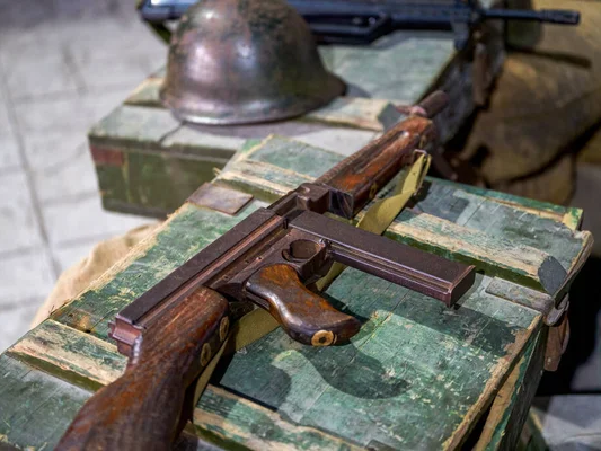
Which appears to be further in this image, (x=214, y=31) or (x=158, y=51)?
(x=158, y=51)

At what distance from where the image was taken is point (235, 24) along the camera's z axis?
210cm

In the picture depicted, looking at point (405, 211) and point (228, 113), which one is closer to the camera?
point (405, 211)

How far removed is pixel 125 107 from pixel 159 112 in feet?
0.44

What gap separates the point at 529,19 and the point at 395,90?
55 centimetres

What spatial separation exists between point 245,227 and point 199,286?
0.53 feet

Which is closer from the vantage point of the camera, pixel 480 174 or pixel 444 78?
pixel 444 78

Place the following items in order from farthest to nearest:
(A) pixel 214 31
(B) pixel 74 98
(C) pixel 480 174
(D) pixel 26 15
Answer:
(D) pixel 26 15 > (B) pixel 74 98 > (C) pixel 480 174 > (A) pixel 214 31

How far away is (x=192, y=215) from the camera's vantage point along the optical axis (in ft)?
5.31

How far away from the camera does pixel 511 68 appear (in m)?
3.22

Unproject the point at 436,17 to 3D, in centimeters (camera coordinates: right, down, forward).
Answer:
(48, -73, 270)

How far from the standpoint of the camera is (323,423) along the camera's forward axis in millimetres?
1124

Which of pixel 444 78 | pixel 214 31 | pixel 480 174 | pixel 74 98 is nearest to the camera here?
pixel 214 31

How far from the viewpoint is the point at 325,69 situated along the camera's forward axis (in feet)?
7.72

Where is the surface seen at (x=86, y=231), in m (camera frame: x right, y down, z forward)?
(-0.97, 0.03, 3.48)

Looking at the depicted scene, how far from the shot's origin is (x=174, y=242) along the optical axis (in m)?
1.53

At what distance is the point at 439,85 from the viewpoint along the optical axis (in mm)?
2547

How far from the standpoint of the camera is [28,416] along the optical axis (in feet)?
3.85

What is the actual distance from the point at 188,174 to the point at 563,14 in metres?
1.34

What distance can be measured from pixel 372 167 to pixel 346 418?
574 millimetres

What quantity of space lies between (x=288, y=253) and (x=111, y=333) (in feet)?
1.03

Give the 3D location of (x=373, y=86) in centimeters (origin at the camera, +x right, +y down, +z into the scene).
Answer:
(24, -45, 249)

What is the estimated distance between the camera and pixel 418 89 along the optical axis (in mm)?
2417
